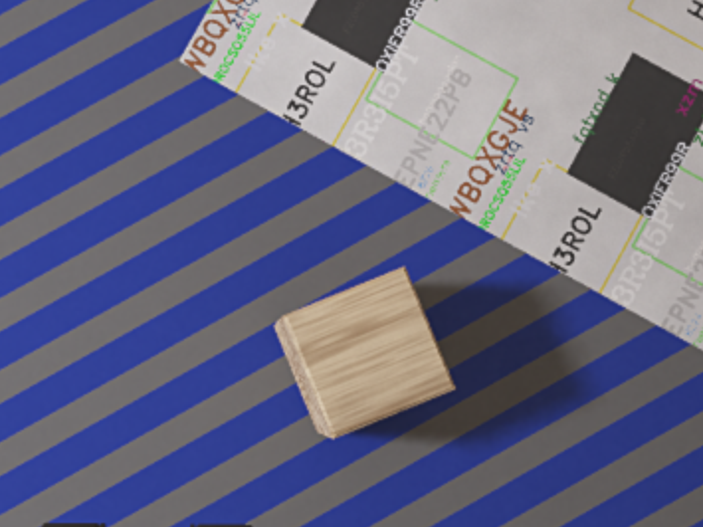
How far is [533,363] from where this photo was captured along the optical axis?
1.280ft

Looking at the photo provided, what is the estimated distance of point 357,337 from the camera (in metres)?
0.32

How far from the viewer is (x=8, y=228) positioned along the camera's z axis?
0.36 meters

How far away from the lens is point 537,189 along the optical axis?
40.3 centimetres

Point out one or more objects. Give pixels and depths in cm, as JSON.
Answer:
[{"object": "cube", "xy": [363, 353], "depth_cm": 32.3}]

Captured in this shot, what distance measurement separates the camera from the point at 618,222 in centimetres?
40.7

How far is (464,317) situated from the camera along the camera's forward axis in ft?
1.27

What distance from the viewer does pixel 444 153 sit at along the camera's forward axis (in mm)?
399

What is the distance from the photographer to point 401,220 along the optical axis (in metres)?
0.39
